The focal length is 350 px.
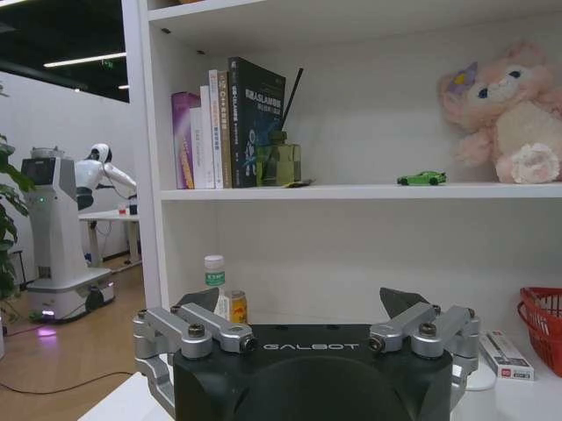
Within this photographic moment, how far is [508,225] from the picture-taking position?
0.74 metres

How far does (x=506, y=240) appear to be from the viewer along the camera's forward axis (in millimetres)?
742

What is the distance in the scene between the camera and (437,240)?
0.78 metres

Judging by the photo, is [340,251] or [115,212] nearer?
[340,251]

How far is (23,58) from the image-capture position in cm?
632.9

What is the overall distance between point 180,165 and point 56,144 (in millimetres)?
4075

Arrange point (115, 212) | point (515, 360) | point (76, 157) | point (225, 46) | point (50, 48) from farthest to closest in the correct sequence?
1. point (50, 48)
2. point (76, 157)
3. point (115, 212)
4. point (225, 46)
5. point (515, 360)

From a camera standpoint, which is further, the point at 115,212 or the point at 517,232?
the point at 115,212

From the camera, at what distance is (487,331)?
2.394 ft

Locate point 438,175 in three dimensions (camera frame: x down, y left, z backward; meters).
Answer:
(-0.066, -0.273, -0.593)

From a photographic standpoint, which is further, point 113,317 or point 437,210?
point 113,317

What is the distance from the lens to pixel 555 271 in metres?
0.72

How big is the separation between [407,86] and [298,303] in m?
0.59

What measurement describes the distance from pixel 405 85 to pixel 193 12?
0.46 meters

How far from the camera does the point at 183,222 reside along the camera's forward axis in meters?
0.78

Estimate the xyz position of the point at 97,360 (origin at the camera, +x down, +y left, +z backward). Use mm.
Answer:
(916, 1147, -2138)

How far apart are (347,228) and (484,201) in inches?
11.97

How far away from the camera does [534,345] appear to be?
679mm

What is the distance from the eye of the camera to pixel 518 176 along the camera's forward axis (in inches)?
21.91

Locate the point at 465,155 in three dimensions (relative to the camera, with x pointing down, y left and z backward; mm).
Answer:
(-114, -359, -664)

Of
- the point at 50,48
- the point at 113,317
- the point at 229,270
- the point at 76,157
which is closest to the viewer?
the point at 229,270

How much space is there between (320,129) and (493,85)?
0.36 metres

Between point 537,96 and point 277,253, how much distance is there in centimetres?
64.1
